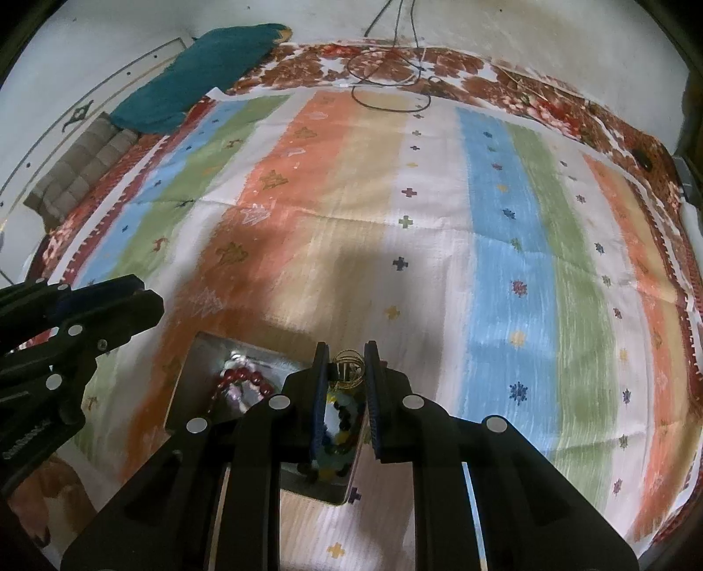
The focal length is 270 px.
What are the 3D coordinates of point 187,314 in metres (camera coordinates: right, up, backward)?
(-0.174, -0.029, -0.251)

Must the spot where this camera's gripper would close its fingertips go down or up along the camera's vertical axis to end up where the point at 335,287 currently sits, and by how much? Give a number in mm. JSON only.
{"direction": "up", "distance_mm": 37}

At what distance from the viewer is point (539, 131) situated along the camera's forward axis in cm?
44.5

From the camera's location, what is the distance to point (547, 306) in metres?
0.246

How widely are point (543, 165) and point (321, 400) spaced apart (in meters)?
0.546

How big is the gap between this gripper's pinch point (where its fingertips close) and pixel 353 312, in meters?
0.131

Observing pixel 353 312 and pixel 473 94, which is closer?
pixel 353 312

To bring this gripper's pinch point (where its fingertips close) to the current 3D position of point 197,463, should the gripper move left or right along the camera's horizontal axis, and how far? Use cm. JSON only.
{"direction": "left", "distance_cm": 3.9}

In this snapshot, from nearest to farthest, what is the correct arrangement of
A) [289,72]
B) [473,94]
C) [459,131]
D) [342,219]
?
[342,219] < [459,131] < [473,94] < [289,72]

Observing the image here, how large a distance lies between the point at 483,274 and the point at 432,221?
0.088m

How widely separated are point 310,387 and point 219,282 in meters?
0.229

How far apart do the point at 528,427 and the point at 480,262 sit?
0.597 ft

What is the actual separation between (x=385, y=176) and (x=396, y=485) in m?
0.360

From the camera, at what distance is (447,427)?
6.6 centimetres

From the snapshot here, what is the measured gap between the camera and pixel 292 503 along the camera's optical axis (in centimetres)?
16.8

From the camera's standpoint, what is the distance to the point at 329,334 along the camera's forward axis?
24.9 centimetres

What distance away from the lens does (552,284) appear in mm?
257

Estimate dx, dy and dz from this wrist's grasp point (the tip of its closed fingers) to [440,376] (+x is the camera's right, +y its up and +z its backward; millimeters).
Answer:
(79, -43, -92)

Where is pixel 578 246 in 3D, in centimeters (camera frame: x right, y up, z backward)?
(33.1, 6.0, -28.6)

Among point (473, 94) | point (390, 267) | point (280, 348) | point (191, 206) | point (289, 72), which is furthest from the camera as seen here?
point (289, 72)

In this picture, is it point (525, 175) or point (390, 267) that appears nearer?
point (390, 267)

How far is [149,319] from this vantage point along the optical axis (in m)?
0.096

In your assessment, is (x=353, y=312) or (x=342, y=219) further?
(x=342, y=219)

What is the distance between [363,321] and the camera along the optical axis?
0.834 ft

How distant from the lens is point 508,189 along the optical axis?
0.337 meters

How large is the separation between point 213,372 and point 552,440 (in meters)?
0.328

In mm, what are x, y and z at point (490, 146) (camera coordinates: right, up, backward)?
(252, 255, -394)
